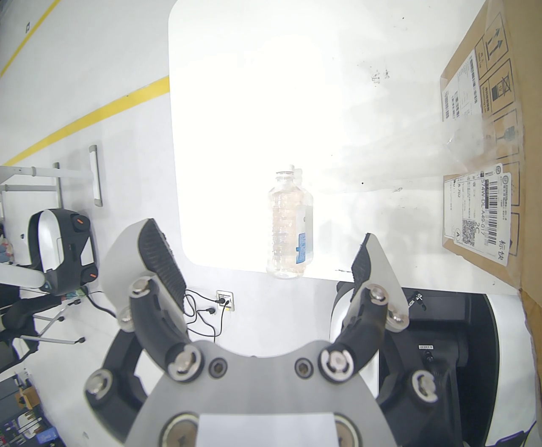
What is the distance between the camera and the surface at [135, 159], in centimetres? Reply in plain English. In camera coordinates, the surface at [135, 159] has a depth of 129.2 centimetres.
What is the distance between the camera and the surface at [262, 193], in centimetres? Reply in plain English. In camera coordinates, the surface at [262, 193] has a depth of 37.7 centimetres.
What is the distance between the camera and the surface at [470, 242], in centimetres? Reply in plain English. In camera coordinates, the surface at [470, 242] has a depth of 19.4 centimetres.
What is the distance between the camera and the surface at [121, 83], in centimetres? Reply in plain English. In camera coordinates, the surface at [121, 83] has a depth of 128.8 centimetres.
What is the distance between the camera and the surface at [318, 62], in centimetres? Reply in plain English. In camera coordinates, the surface at [318, 62] has a depth of 32.2 centimetres.
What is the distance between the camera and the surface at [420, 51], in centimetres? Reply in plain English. In camera coordinates, the surface at [420, 51] has a depth of 27.2 centimetres.
